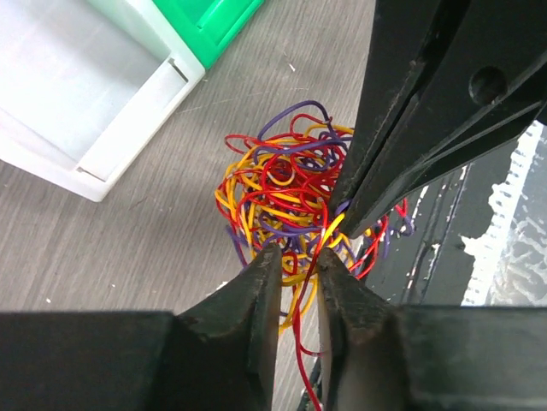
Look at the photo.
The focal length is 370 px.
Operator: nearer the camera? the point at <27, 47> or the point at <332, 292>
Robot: The point at <332, 292>
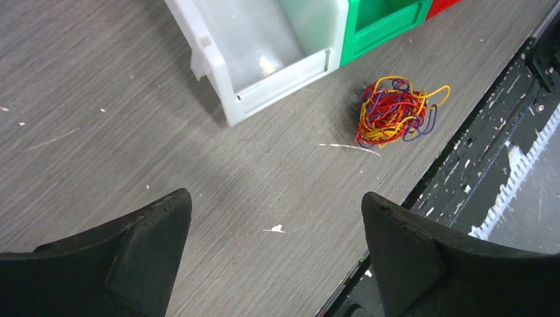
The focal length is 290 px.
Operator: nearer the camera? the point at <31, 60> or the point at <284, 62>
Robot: The point at <31, 60>
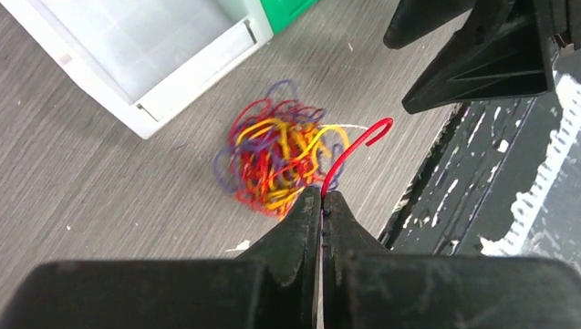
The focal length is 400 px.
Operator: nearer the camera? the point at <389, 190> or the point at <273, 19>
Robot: The point at <273, 19>
